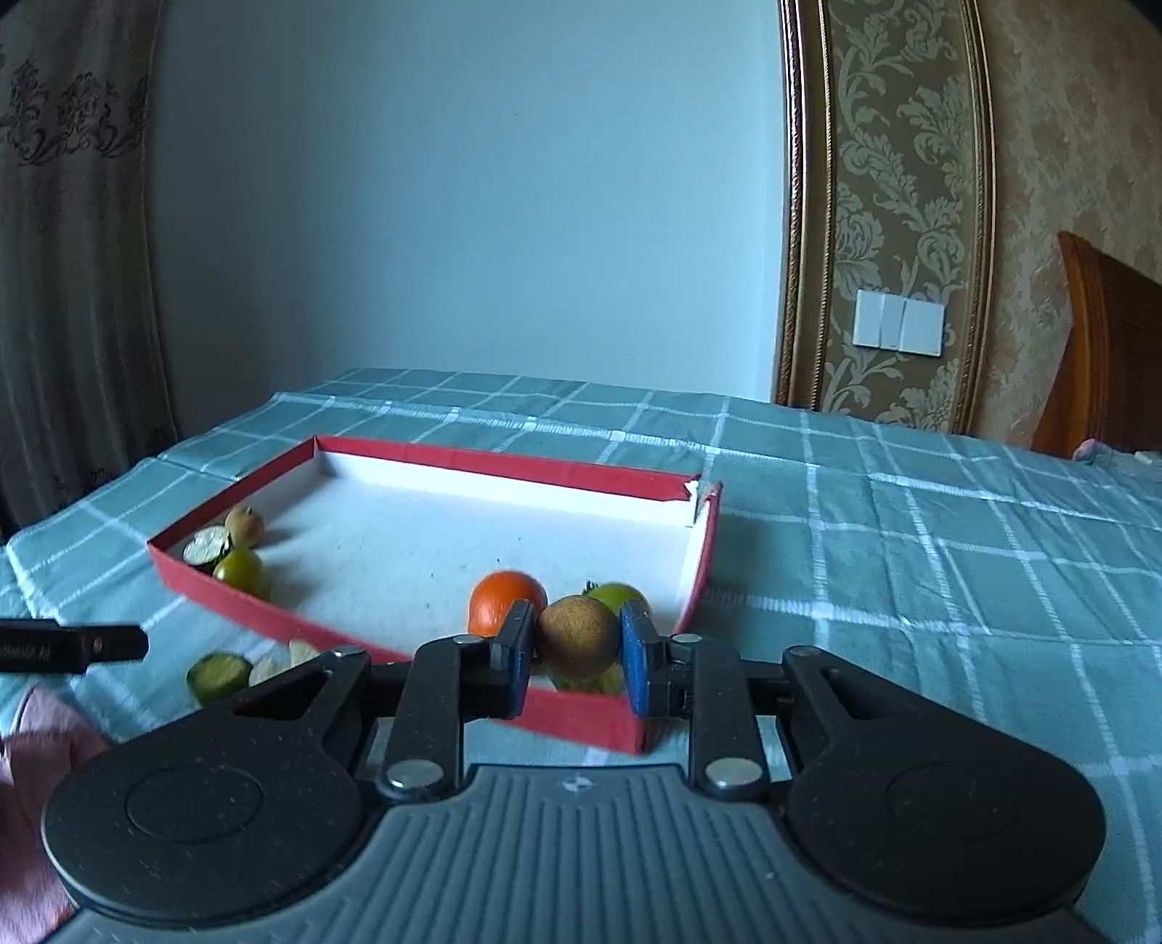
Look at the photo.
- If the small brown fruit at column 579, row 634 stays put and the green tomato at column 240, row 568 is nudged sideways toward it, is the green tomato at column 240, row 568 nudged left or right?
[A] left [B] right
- B
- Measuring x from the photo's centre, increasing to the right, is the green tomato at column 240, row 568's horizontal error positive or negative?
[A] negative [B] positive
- A
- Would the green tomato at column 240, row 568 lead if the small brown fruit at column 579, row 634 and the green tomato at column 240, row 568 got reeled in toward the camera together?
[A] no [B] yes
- A
